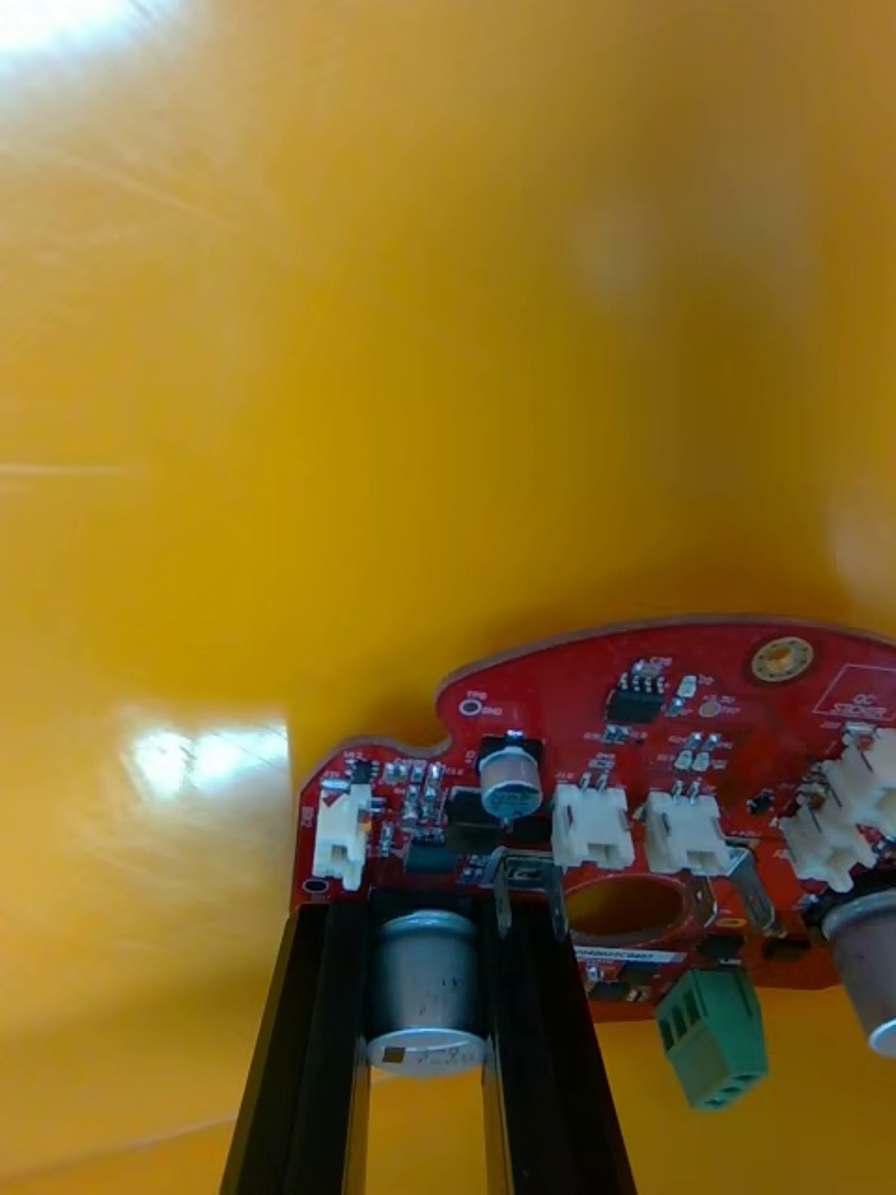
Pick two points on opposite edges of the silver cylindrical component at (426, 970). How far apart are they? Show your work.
Actual size ≈ 2.1 cm
Edge pixels: (426, 910), (426, 1076)
Size in pixels = 1076 - 910 = 166 px
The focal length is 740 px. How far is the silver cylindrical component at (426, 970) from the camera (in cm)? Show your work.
Distance from the camera = focal length * actual size / size in pixels = 740 * 2.1 / 166 = 9.4 cm
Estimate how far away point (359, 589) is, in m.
0.081
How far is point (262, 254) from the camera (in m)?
0.064
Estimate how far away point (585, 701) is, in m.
0.078
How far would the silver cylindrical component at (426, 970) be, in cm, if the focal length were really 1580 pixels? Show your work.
Distance from the camera = focal length * actual size / size in pixels = 1580 * 2.1 / 166 = 20.0 cm
